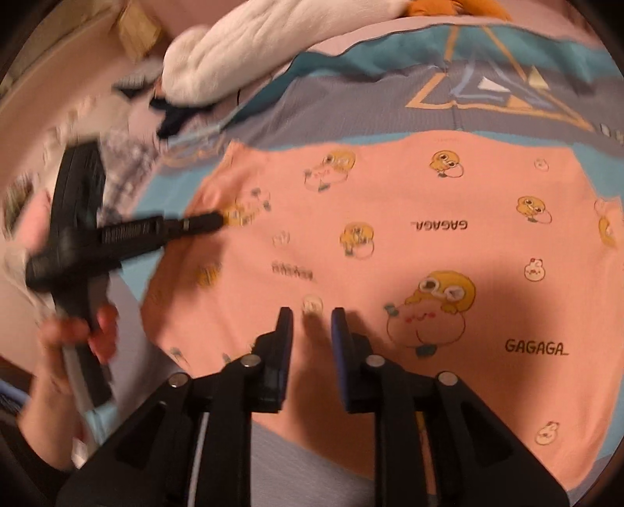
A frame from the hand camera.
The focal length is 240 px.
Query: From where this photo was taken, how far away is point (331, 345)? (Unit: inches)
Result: approx. 5.2 inches
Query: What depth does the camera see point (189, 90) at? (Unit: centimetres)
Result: approx. 34.6 centimetres
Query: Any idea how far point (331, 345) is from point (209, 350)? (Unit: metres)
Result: approx. 0.100 metres
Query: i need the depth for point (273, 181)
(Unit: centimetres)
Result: approx. 22.7 centimetres
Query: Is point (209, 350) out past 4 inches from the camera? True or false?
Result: true
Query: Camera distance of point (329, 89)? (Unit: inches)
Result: approx. 11.5 inches
